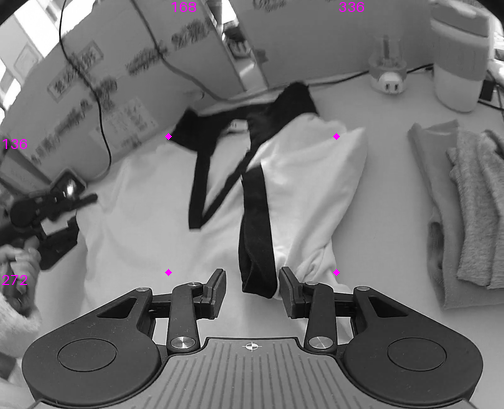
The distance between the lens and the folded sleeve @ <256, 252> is 17 cm.
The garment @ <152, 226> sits 25 cm from the camera.
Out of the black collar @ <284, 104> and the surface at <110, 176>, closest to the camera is the black collar @ <284, 104>.
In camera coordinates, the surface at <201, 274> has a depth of 20 cm.
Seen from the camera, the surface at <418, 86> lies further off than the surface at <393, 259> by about 8 cm.
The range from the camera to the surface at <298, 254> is 17 cm.
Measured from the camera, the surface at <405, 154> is 20 cm away.
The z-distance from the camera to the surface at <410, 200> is 17 cm.
